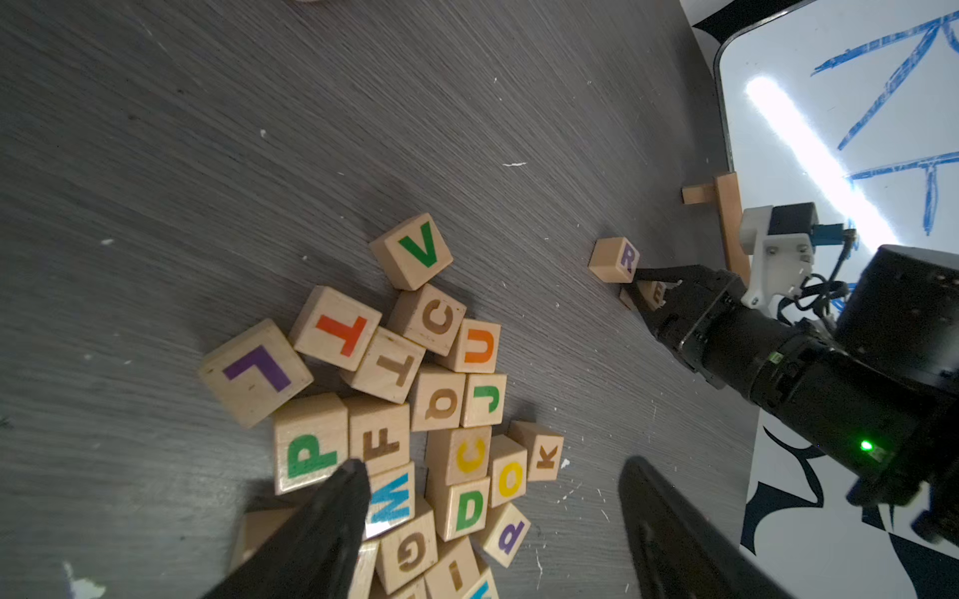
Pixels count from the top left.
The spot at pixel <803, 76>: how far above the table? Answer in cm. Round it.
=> 11
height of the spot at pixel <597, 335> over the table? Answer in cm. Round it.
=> 0
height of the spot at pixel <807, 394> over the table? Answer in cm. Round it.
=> 15
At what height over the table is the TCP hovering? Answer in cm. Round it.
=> 12
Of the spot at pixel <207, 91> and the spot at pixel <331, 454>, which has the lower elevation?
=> spot at pixel <207, 91>
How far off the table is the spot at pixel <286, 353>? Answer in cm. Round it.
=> 3
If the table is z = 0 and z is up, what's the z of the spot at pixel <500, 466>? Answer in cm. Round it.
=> 3
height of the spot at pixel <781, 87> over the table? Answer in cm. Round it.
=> 9
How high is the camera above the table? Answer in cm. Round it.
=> 19
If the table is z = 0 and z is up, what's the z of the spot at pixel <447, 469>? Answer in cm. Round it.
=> 3
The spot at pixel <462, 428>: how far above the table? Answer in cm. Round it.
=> 3
